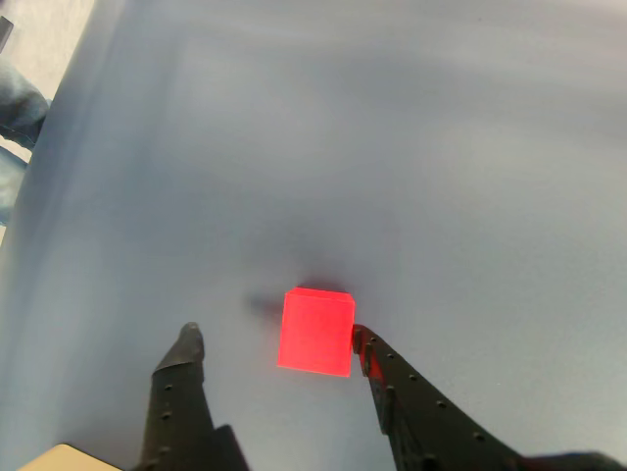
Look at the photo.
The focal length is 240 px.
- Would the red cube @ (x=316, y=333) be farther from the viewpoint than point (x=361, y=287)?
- no
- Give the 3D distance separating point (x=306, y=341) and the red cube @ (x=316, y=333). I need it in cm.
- around 0.7 centimetres
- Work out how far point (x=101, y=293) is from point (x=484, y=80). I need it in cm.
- around 28.8 centimetres
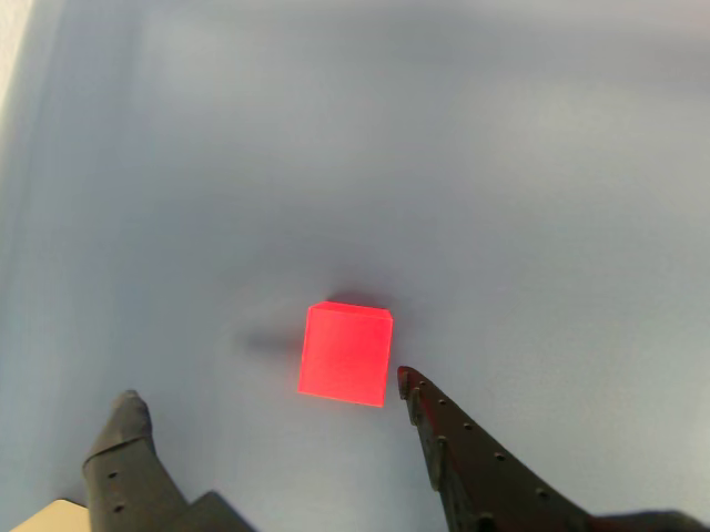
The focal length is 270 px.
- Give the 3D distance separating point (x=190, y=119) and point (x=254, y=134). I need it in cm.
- around 3.9 centimetres
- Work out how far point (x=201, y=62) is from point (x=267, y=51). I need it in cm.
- around 4.0 centimetres
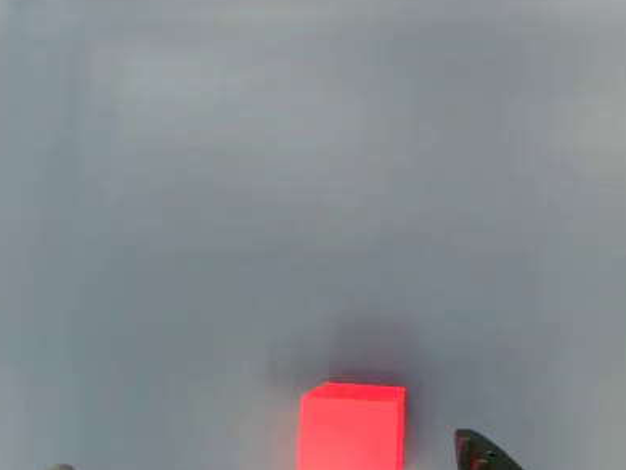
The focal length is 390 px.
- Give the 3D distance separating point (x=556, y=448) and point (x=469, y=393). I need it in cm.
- around 4.0 centimetres
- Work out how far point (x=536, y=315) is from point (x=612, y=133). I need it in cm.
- around 8.4 centimetres
